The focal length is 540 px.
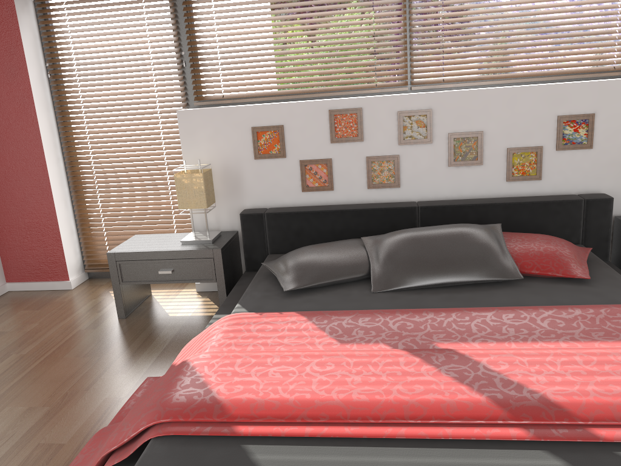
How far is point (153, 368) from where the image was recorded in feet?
8.69

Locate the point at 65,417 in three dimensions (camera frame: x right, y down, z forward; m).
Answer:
(-1.04, 0.78, 2.29)

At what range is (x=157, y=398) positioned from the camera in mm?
1765

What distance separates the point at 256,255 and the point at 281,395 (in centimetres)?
173

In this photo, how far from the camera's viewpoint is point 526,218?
3084 millimetres

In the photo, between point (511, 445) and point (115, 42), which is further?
point (115, 42)

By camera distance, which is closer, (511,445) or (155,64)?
(511,445)

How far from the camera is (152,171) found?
3754 mm

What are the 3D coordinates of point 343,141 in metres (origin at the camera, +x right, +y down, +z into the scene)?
(0.20, -0.56, 3.27)

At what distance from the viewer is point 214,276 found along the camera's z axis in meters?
3.14

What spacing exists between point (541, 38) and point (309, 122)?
149cm

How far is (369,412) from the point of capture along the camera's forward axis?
157cm

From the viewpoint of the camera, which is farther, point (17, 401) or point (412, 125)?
point (412, 125)

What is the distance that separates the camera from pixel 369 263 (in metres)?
2.75

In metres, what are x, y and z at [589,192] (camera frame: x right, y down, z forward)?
(1.65, -0.24, 3.19)

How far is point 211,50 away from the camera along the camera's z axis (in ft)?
11.7

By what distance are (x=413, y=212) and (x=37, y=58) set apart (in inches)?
106

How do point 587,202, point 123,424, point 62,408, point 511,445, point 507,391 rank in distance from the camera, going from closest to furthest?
point 511,445 → point 507,391 → point 123,424 → point 62,408 → point 587,202

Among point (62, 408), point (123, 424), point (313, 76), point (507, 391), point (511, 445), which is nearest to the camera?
point (511, 445)

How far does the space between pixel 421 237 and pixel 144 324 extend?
169cm

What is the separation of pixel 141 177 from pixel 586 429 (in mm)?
3232

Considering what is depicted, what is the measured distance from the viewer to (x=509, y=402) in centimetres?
155

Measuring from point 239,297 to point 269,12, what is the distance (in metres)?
1.81
